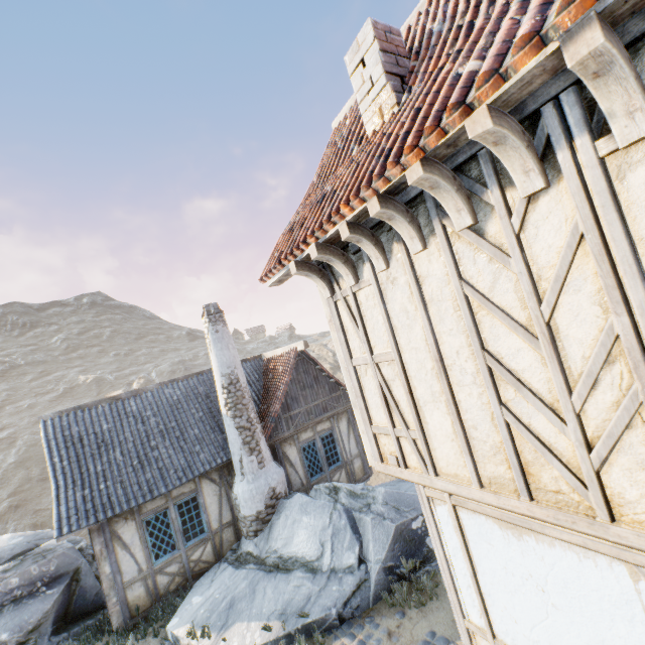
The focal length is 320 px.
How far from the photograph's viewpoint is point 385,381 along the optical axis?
3.82 meters

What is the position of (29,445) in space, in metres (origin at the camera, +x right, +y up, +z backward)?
(-34.18, -14.42, -37.66)

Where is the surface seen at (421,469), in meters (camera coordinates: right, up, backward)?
(1.11, -1.63, -3.59)

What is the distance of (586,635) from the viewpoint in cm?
310

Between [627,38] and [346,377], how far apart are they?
3883 mm

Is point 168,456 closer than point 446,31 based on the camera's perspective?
No

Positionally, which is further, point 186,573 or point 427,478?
point 186,573

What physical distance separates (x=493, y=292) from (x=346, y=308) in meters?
1.89

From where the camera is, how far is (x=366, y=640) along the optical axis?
6.34 m

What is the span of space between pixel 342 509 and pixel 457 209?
8.53m

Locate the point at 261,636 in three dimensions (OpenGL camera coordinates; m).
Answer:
(-1.29, -6.64, -6.82)

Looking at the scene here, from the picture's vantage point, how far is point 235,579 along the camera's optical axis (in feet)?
28.2

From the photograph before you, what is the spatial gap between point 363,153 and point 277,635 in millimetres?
9054

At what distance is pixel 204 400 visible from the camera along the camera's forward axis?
12.0 m

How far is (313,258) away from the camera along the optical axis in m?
3.69

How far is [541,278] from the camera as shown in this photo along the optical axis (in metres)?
2.24

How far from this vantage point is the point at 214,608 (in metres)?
7.85

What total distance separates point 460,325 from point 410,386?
3.20ft

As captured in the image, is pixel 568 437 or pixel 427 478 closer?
pixel 568 437

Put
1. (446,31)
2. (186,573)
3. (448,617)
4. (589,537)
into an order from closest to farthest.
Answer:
(589,537), (446,31), (448,617), (186,573)

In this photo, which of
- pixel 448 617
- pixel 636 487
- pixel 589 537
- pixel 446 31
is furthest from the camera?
pixel 448 617

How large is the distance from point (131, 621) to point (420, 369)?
432 inches

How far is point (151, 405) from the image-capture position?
446 inches
